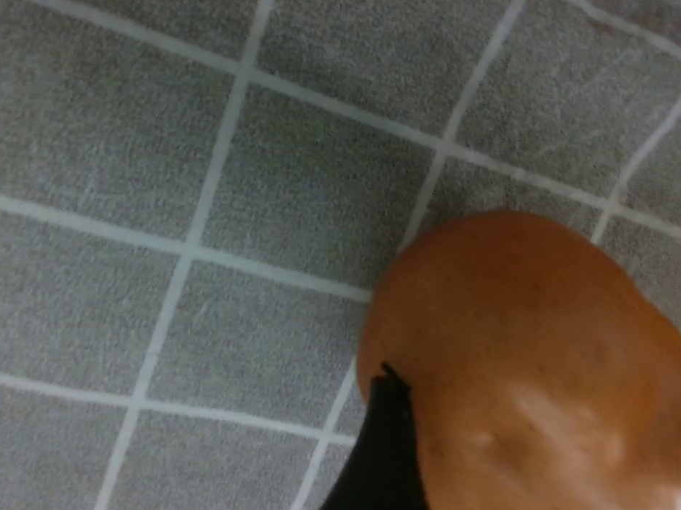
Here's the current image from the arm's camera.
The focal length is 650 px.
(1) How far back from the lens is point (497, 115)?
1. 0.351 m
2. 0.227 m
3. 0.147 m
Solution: 3
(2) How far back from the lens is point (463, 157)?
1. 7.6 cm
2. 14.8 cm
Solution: 2
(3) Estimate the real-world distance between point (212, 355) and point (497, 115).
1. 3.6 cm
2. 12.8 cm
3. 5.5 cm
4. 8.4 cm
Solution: 4
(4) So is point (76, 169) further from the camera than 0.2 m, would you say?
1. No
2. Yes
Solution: 1
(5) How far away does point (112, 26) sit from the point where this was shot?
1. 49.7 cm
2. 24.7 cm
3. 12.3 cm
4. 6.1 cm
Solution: 3
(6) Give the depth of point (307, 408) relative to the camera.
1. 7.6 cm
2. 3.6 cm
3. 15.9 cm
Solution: 3
